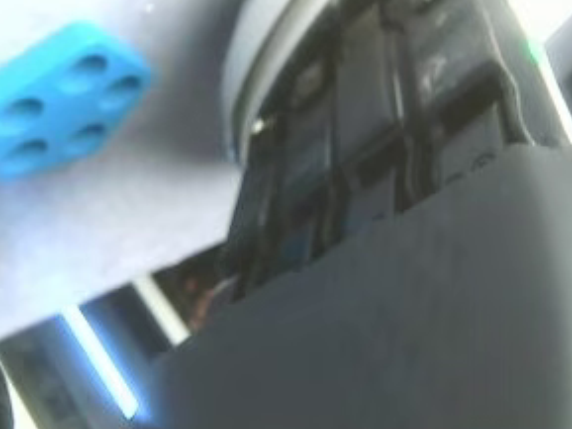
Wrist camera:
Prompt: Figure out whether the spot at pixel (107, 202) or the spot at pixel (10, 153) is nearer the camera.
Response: spot at pixel (10, 153)

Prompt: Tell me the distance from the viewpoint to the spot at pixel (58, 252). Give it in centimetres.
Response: 24.7

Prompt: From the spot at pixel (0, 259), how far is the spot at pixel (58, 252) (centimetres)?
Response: 2.8

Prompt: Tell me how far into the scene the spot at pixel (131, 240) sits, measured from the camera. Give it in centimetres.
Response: 28.8

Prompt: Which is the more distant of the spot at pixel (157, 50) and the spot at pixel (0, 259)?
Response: spot at pixel (0, 259)

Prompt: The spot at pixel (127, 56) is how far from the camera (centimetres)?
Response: 15.7

